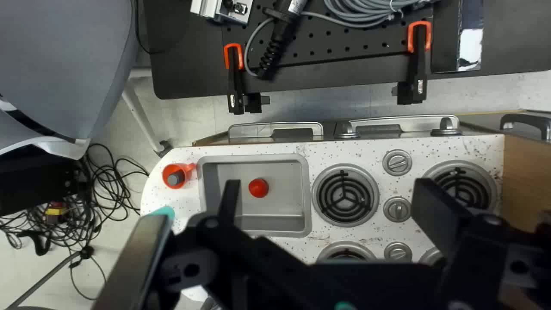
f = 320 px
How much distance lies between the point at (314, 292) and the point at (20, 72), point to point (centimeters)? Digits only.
103.7
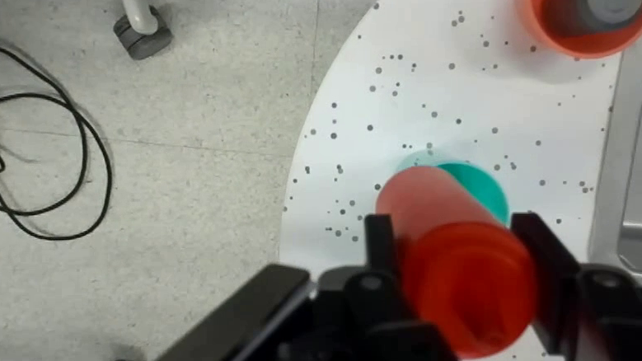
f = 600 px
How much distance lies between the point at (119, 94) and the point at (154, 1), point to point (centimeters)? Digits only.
14.2
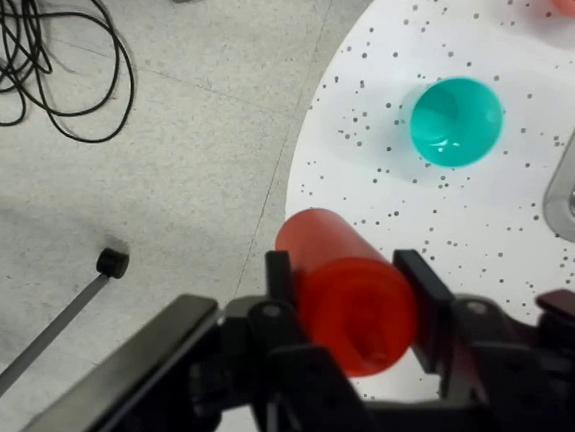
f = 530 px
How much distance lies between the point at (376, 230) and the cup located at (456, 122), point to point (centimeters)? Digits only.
10.5
